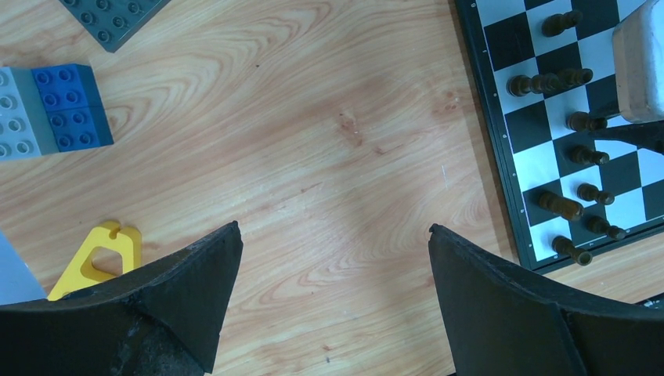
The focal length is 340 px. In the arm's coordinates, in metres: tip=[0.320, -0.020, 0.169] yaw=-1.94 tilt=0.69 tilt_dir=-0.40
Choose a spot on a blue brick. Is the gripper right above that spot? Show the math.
Blue brick: at (65, 81)
Spot straight below the gripper: (330, 175)
Offset right in the image: about -0.203 m
Offset up in the image: about 0.075 m
Image right, in the arm's axes = (cos(yaw), sin(yaw)) = (cos(-1.94), sin(-1.94)) = (-0.361, -0.933)
Image up, in the arm's axes = (-sin(yaw), cos(yaw)) = (0.933, -0.361)
Move = offset right * image right + offset up * image up = -0.203 * (-0.361, -0.933) + 0.075 * (0.933, -0.361) = (0.143, 0.162) m
New position = tip + move = (0.320, -0.020) + (0.143, 0.162) = (0.463, 0.142) m
Length of the move = sqrt(0.143^2 + 0.162^2) = 0.216 m
Lined up (within 0.02 m)? 0.216 >= 0.02, so no
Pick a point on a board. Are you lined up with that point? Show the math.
Board: at (510, 50)
Spot straight below the gripper: (330, 175)
Offset right in the image: about 0.143 m
Offset up in the image: about 0.106 m
Image right, in the arm's axes = (cos(yaw), sin(yaw)) = (cos(-1.94), sin(-1.94)) = (-0.361, -0.933)
Image up, in the arm's axes = (-sin(yaw), cos(yaw)) = (0.933, -0.361)
Move = offset right * image right + offset up * image up = 0.143 * (-0.361, -0.933) + 0.106 * (0.933, -0.361) = (0.047, -0.172) m
New position = tip + move = (0.320, -0.020) + (0.047, -0.172) = (0.367, -0.192) m
Length of the move = sqrt(0.047^2 + (-0.172)^2) = 0.178 m
Lined up (within 0.02 m)? 0.178 >= 0.02, so no
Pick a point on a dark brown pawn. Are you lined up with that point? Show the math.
Dark brown pawn: at (563, 207)
Spot straight below the gripper: (330, 175)
Offset right in the image: about 0.190 m
Offset up in the image: about -0.018 m
Image right, in the arm's axes = (cos(yaw), sin(yaw)) = (cos(-1.94), sin(-1.94)) = (-0.361, -0.933)
Image up, in the arm's axes = (-sin(yaw), cos(yaw)) = (0.933, -0.361)
Move = offset right * image right + offset up * image up = 0.190 * (-0.361, -0.933) + (-0.018) * (0.933, -0.361) = (-0.085, -0.171) m
New position = tip + move = (0.320, -0.020) + (-0.085, -0.171) = (0.235, -0.191) m
Length of the move = sqrt((-0.085)^2 + (-0.171)^2) = 0.191 m
Lined up (within 0.02 m)? 0.191 >= 0.02, so no
